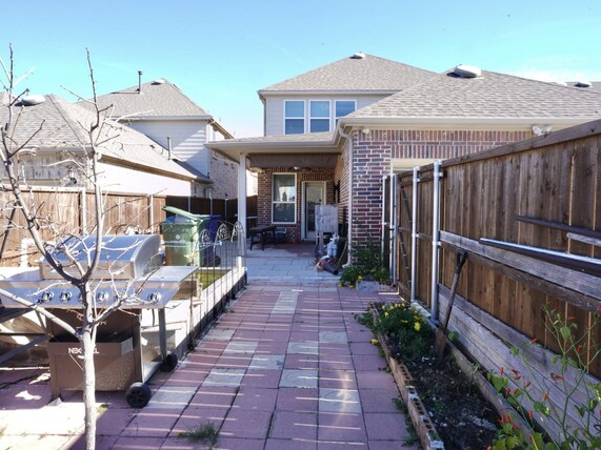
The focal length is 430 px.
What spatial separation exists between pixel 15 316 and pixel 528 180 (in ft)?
13.8

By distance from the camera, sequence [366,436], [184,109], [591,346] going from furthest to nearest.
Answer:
1. [184,109]
2. [366,436]
3. [591,346]

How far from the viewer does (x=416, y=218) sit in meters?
5.54

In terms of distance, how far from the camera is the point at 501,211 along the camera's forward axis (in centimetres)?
319

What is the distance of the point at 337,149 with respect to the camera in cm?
1214

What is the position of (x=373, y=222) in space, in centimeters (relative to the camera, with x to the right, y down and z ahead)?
(143, -5, 837)

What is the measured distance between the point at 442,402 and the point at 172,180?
14496 millimetres

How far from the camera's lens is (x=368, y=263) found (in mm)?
8003

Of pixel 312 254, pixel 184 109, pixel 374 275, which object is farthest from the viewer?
pixel 184 109

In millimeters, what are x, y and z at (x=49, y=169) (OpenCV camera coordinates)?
(-6190, -1366, 10531)

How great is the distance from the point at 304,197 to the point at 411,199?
373 inches

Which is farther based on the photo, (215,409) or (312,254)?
(312,254)

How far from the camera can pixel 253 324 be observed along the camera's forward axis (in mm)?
5635

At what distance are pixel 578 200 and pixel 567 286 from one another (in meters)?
0.46

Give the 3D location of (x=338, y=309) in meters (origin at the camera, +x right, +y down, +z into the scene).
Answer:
(0.57, 1.27, 6.36)

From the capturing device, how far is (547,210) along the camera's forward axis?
256 cm

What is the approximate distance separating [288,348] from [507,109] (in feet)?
21.3

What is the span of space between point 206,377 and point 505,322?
2614mm

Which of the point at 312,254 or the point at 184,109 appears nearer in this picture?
the point at 312,254

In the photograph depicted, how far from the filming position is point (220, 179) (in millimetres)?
22297

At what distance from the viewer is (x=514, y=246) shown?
9.16ft

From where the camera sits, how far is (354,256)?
8184mm

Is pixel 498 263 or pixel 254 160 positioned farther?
pixel 254 160
